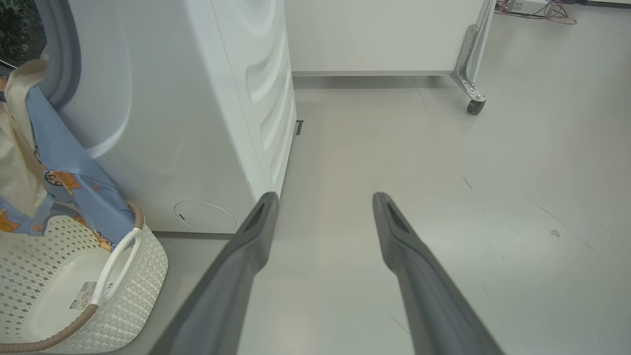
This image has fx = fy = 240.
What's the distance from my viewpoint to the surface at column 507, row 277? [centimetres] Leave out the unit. 42.0
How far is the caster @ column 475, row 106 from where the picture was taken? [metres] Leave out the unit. 0.756
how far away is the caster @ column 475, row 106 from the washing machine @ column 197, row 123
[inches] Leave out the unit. 32.7
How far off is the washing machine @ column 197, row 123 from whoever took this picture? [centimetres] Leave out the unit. 28.9
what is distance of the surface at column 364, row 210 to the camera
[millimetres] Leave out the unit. 541
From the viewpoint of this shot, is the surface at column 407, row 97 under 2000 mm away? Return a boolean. true
